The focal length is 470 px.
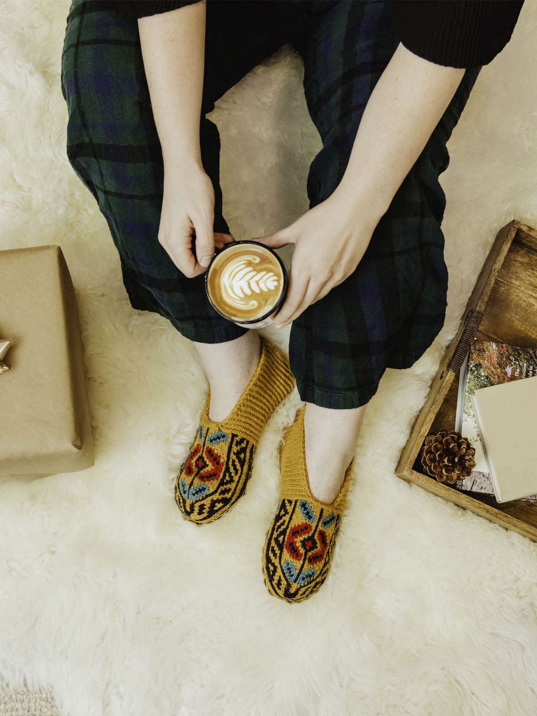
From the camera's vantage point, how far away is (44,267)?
2.05ft

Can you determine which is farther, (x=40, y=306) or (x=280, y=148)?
(x=280, y=148)

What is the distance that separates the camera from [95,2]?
0.59 m

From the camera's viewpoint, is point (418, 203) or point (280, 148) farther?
point (280, 148)

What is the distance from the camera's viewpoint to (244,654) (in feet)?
2.62

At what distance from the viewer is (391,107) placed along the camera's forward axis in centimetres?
50

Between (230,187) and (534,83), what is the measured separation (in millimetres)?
612

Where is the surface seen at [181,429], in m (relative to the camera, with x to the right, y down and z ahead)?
(-0.16, 0.13, 0.86)

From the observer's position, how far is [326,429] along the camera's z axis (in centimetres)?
73

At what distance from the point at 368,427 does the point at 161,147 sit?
580 millimetres

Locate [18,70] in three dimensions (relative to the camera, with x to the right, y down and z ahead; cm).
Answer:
(-44, -51, 83)

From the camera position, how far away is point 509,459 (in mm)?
745

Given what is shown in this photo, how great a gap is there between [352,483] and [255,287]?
1.63 feet

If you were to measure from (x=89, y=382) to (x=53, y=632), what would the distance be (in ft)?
1.39

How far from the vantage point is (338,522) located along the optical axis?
2.69ft

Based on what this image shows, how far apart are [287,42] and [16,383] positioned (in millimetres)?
728

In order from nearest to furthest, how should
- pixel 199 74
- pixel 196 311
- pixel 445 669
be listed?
pixel 199 74 < pixel 196 311 < pixel 445 669

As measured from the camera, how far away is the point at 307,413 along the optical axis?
775 mm

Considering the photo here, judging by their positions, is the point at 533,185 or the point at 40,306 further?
the point at 533,185

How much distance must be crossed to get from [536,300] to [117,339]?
2.46 ft

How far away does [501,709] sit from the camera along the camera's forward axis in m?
0.78

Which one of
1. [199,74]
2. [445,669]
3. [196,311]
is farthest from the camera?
[445,669]

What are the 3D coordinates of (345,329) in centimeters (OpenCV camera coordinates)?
(10, -4, 60)
